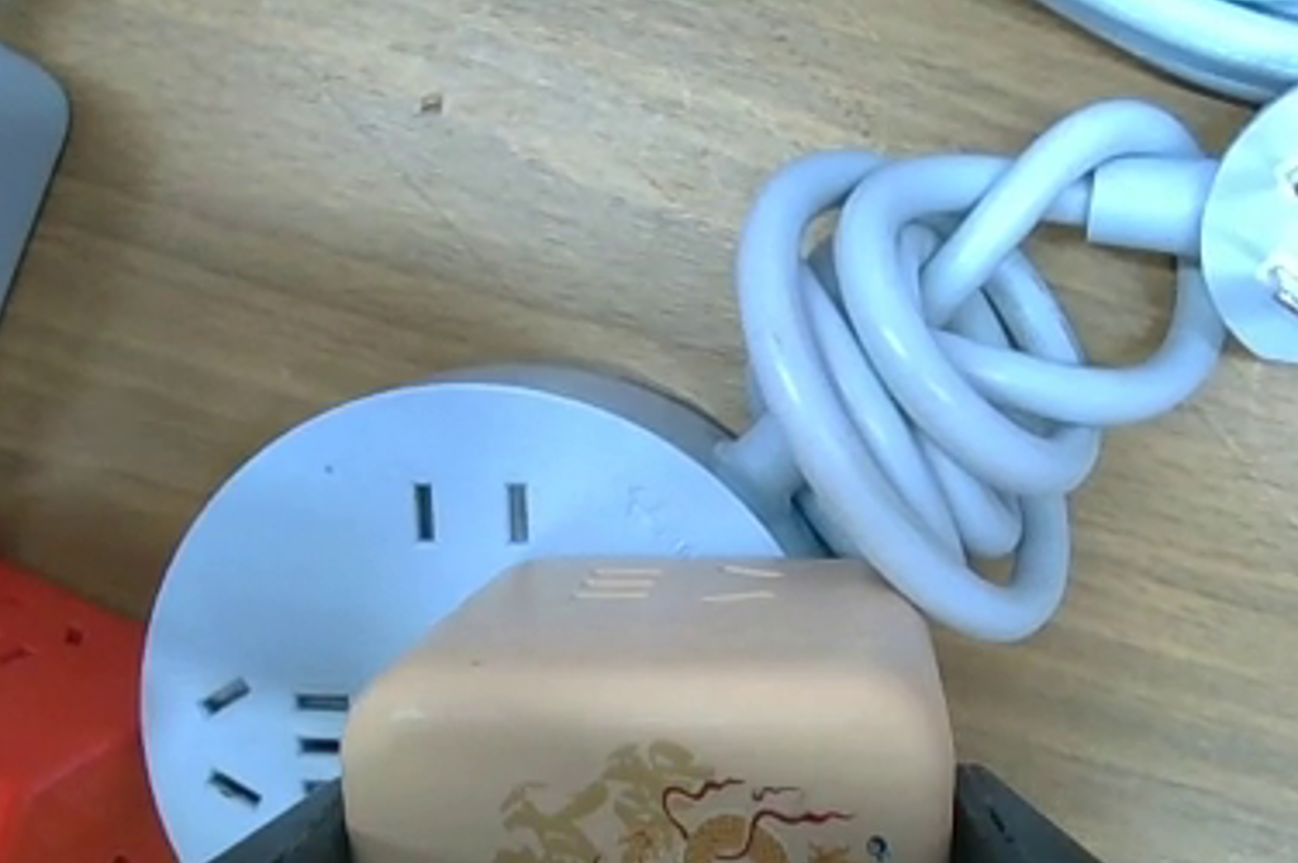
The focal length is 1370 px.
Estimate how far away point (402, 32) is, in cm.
19.8
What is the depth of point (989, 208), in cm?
16.4
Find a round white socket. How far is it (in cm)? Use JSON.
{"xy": [371, 519], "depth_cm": 18.0}
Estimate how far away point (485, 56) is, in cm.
19.6
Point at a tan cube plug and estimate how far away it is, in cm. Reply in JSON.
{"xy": [647, 792], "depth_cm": 12.0}
